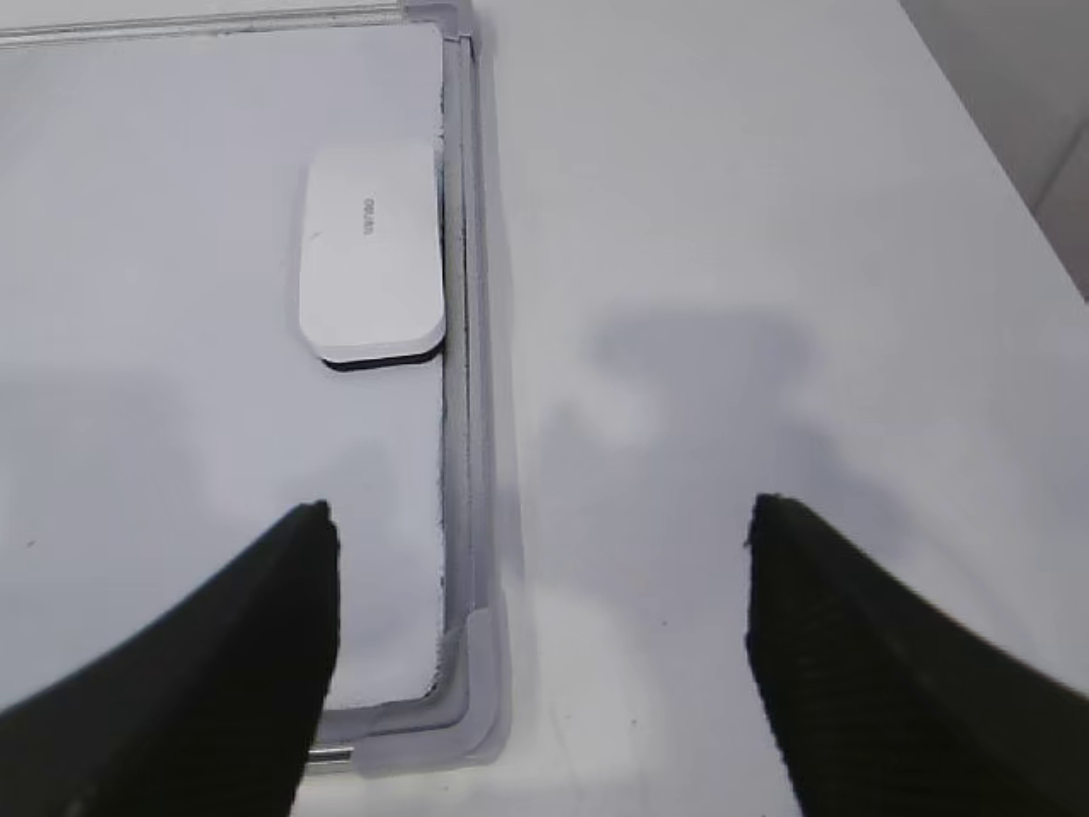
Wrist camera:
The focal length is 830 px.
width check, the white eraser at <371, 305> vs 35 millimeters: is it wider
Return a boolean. true
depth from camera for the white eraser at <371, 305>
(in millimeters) 356 millimeters
